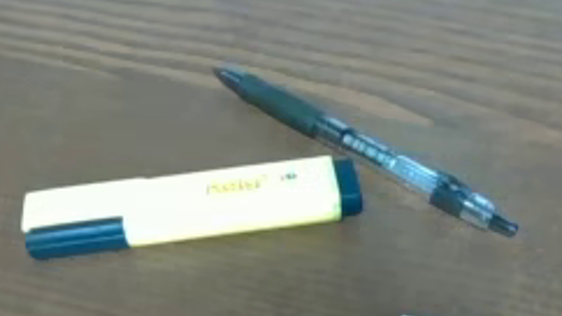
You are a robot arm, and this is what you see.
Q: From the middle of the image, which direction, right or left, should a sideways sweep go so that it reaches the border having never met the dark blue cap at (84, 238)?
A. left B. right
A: B
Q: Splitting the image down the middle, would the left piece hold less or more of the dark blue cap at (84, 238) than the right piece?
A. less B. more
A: B
